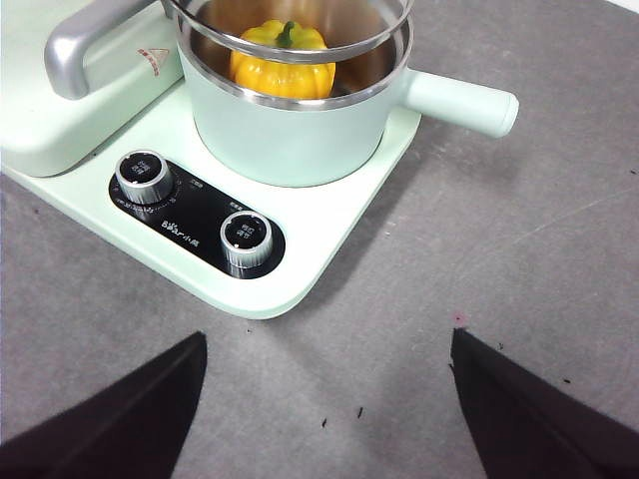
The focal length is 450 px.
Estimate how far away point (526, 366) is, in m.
0.347
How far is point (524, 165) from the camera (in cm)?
45.1
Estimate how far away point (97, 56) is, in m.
0.319
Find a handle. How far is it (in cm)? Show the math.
Pixel: (486, 110)
Edges: (404, 90), (515, 118)
Apparent span = sqrt((515 - 404)^2 + (118 - 90)^2) = 114 px
Real span ≈ 7.8 cm
Distance = focal length * real span / apparent span = 450 * 7.8 / 114 = 30.8 cm
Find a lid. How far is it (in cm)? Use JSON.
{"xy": [353, 27], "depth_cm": 33.9}
